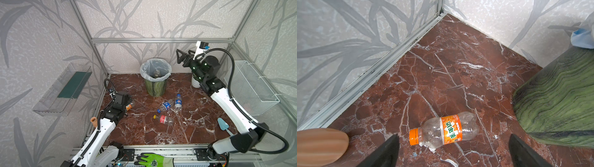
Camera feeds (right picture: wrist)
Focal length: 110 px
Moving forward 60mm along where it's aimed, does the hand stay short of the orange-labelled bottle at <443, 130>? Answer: yes
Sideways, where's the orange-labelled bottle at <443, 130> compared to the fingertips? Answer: 20mm left to line up with the orange-labelled bottle at <443, 130>.
